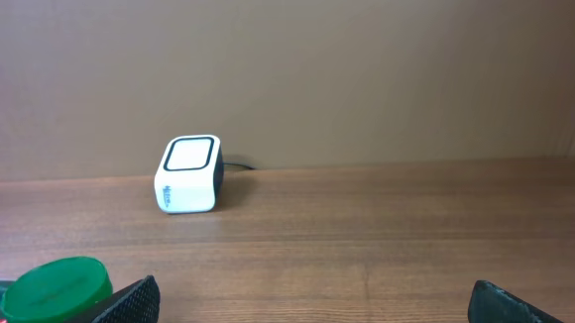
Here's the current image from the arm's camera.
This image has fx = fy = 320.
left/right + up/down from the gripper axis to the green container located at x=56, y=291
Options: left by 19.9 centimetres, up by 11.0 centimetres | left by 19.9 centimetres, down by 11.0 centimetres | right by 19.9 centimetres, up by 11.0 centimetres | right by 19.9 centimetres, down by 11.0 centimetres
left by 19.9 centimetres, down by 11.0 centimetres
